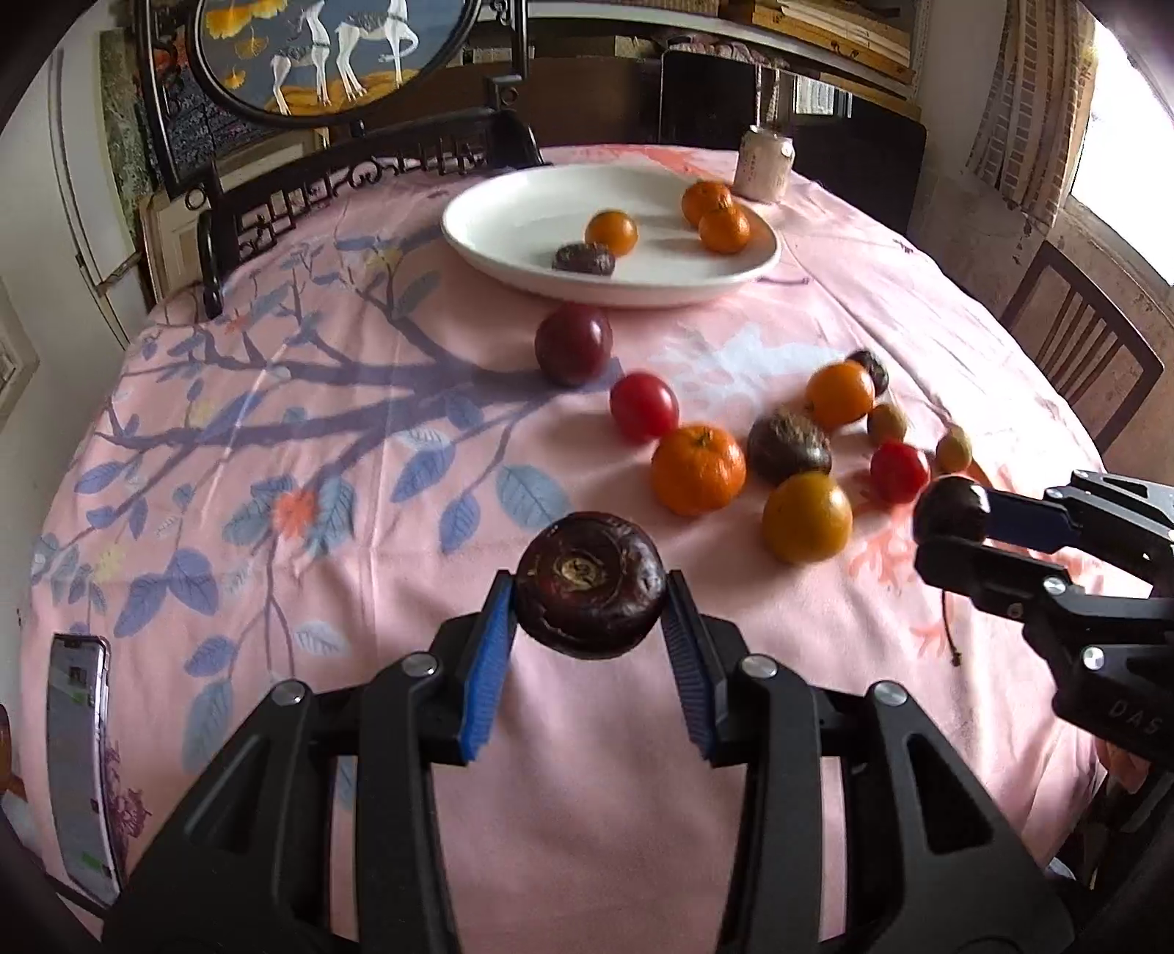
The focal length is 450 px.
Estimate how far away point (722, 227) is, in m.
0.300
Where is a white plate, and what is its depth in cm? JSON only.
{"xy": [514, 213], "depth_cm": 34.4}
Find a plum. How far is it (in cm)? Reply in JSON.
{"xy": [573, 343], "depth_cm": 20.7}
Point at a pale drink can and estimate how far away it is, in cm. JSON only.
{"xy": [764, 162], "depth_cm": 40.4}
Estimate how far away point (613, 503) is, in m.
0.186
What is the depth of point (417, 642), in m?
0.144
